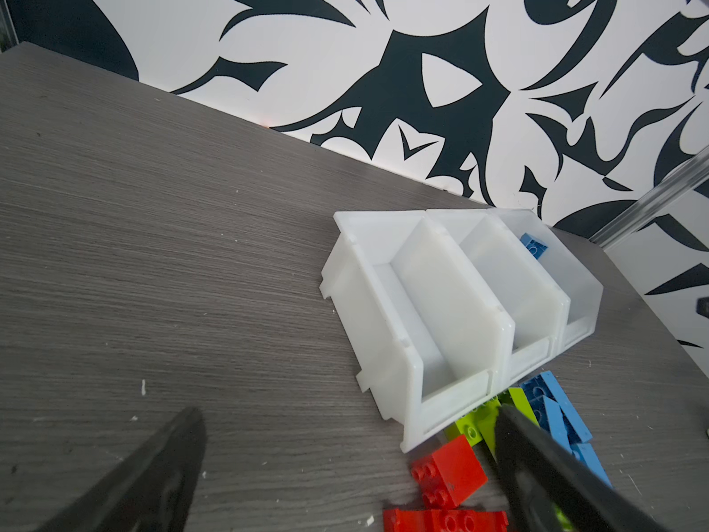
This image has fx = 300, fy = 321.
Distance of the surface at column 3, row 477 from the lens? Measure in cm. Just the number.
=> 15.5
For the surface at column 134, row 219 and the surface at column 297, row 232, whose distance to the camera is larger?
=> surface at column 297, row 232
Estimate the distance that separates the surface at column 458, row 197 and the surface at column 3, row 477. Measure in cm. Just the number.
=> 63.2
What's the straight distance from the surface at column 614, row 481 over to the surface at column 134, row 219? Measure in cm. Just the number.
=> 54.1
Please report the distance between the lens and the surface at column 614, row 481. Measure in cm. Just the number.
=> 32.8
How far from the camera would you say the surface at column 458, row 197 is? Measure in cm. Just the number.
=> 59.7
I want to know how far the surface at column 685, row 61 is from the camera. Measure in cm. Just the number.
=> 51.4
